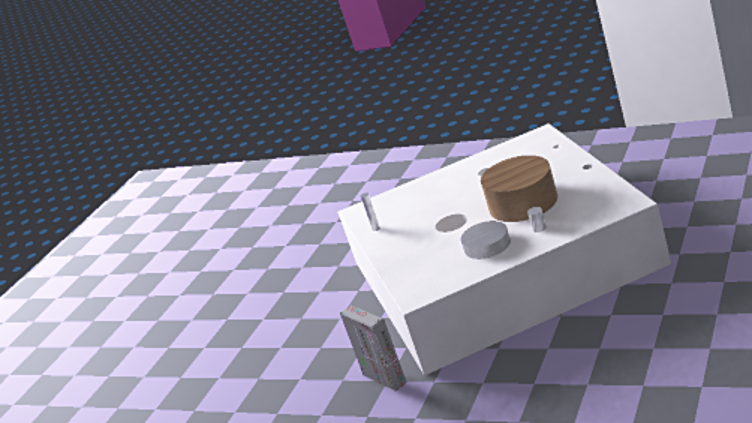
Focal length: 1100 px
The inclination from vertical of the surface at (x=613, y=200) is 90°.
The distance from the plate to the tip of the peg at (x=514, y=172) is 2.5 cm.
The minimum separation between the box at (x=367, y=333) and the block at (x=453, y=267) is 1.3 cm.
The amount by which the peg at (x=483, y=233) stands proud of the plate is 1.0 cm.
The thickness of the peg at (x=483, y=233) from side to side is 3.3 cm.
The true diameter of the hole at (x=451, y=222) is 2.5 cm.
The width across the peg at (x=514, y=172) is 5.1 cm.
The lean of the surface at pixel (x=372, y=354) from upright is 0°.
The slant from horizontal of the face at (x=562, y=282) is 90°.
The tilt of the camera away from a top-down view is 63°.
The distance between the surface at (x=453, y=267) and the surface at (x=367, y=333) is 7.6 cm.
